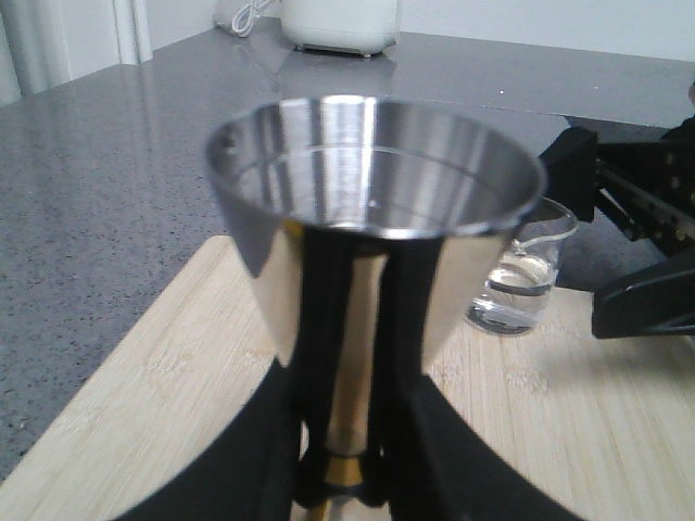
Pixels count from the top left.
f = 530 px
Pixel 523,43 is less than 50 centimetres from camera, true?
No.

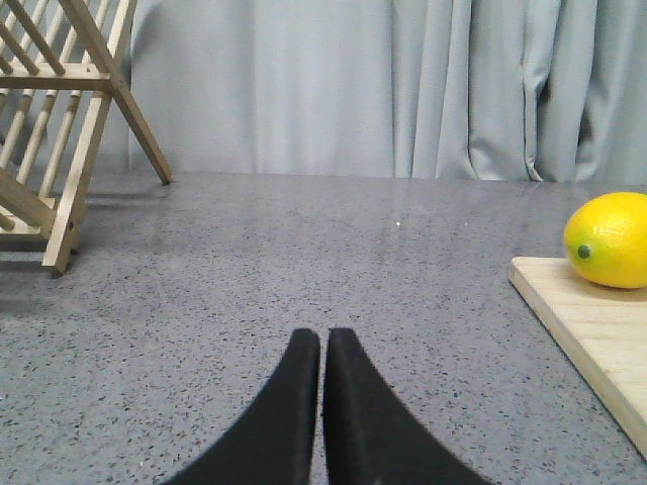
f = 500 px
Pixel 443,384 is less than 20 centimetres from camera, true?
No.

